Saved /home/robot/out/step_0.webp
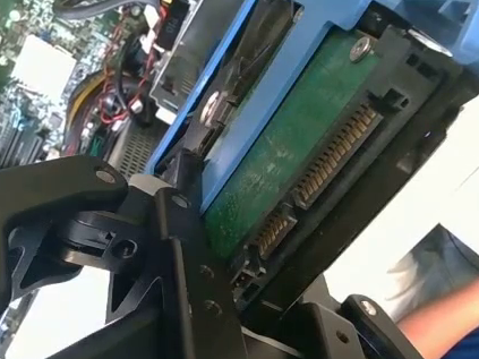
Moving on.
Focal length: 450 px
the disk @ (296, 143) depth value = 107 millimeters
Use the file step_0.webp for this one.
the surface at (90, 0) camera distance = 228 millimeters
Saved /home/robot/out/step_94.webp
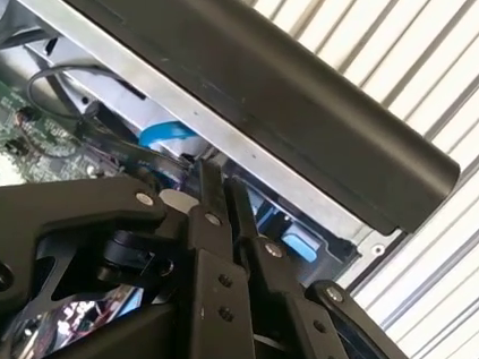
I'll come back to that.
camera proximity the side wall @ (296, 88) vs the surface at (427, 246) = The side wall @ (296, 88)
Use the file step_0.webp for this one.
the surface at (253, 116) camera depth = 131 millimeters
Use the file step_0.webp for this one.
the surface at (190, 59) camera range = 272 millimeters
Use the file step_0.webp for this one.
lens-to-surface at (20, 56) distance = 384 millimeters
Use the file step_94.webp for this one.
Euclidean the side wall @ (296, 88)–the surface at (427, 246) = 239 millimeters
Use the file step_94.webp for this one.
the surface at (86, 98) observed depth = 349 millimeters
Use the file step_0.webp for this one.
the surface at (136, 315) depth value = 80 millimeters
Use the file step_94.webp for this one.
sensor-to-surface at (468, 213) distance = 343 millimeters
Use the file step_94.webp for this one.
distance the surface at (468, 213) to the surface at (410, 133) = 201 millimeters
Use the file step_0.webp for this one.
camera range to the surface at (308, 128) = 105 millimeters
